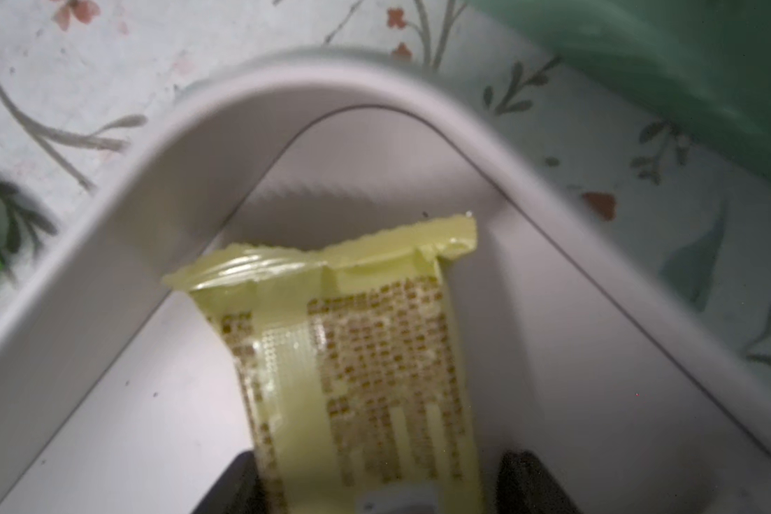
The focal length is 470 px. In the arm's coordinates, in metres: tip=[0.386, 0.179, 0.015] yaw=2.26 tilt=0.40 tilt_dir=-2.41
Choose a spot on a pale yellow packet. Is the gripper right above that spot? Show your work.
Pale yellow packet: at (370, 378)
Where the gripper would land: (392, 476)
Gap right in the picture ≈ -0.003 m
Gap up in the picture ≈ 0.025 m
Picture right, in the arm's axes = (cos(yaw), sin(yaw)) = (cos(2.26), sin(2.26)) = (-0.636, 0.772)
Picture up, in the arm's axes = (-sin(yaw), cos(yaw)) = (-0.772, -0.636)
Move = gap right * picture right + gap up * picture up = -0.003 * (-0.636, 0.772) + 0.025 * (-0.772, -0.636) = (-0.017, -0.018) m
Goal = tip + move = (0.386, 0.179) + (-0.017, -0.018) = (0.369, 0.161) m
Distance to move = sqrt((-0.017)^2 + (-0.018)^2) = 0.025 m
Lined up (within 0.02 m)? 0.025 >= 0.02, so no
